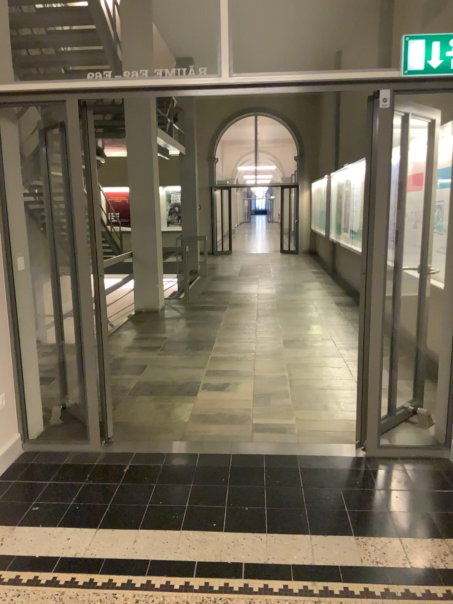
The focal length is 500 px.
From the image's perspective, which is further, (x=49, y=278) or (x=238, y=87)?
(x=49, y=278)

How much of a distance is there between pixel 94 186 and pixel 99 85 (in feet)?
1.91

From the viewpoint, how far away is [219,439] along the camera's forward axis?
3.31m

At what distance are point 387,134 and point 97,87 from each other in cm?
162

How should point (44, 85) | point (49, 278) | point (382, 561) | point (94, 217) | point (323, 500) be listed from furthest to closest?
point (49, 278) > point (94, 217) > point (44, 85) > point (323, 500) > point (382, 561)

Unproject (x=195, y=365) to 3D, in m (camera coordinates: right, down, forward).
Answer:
(-0.28, 0.67, 4.80)

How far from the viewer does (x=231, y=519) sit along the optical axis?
244cm

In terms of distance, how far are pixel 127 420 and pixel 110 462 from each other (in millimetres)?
601

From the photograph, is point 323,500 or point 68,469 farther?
point 68,469

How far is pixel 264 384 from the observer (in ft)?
14.1

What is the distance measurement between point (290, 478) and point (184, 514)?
0.65 m

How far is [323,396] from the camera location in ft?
13.1

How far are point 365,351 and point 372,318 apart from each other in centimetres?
21

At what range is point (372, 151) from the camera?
9.07 feet

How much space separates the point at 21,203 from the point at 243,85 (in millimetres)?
1545

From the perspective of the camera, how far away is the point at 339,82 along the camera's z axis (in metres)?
2.70

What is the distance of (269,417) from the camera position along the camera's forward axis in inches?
143

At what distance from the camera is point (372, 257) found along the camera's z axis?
287 cm

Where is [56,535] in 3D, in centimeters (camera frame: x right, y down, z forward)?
(-78, 111, 231)

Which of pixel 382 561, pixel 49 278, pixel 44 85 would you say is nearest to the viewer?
pixel 382 561

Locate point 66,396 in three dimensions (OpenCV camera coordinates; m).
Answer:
(-1.21, 0.77, 3.81)

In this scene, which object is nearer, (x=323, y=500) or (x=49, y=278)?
(x=323, y=500)

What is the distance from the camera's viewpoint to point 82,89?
280cm
